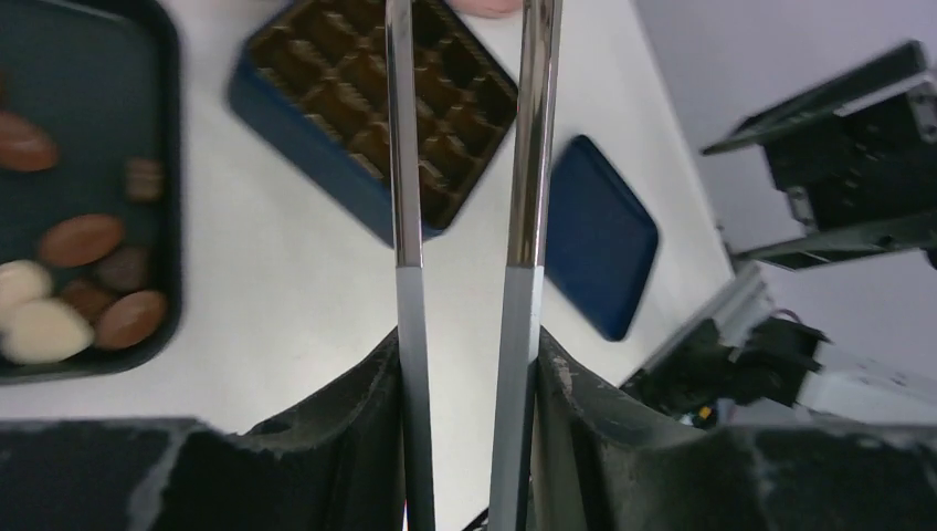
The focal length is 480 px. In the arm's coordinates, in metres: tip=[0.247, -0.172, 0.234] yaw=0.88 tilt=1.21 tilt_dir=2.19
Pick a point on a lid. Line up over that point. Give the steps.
Lid: pixel (603, 237)
Going straight down, the gripper lands at: (286, 361)
Gap right in the image ≈ 0.346 m
Gap up in the image ≈ 0.151 m
Image right, in the arm's axes = (cos(yaw), sin(yaw)) = (cos(0.88), sin(0.88)) = (0.637, 0.771)
Image up, in the arm's axes = (-sin(yaw), cos(yaw)) = (-0.771, 0.637)
Move = gap right · image right + gap up · image up = 0.346 · (0.637, 0.771) + 0.151 · (-0.771, 0.637) = (0.104, 0.363) m
Target = tip + move = (0.247, -0.172) + (0.104, 0.363) = (0.351, 0.191) m
Length of the move = √(0.104² + 0.363²) = 0.378 m
Lined up to begin with (within 0.02 m)? 0.378 ≥ 0.02, so no
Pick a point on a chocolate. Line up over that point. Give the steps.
Chocolate: pixel (86, 237)
Going straight down, the gripper lands at: (286, 361)
Gap right in the image ≈ -0.117 m
Gap up in the image ≈ 0.063 m
Image right, in the arm's axes = (cos(yaw), sin(yaw)) = (cos(0.88), sin(0.88)) = (0.637, 0.771)
Image up, in the arm's axes = (-sin(yaw), cos(yaw)) = (-0.771, 0.637)
Move = gap right · image right + gap up · image up = -0.117 · (0.637, 0.771) + 0.063 · (-0.771, 0.637) = (-0.123, -0.050) m
Target = tip + move = (0.247, -0.172) + (-0.123, -0.050) = (0.124, -0.222) m
Length of the move = √((-0.123)² + (-0.050)²) = 0.133 m
Lined up to begin with (within 0.02 m)? 0.133 ≥ 0.02, so no
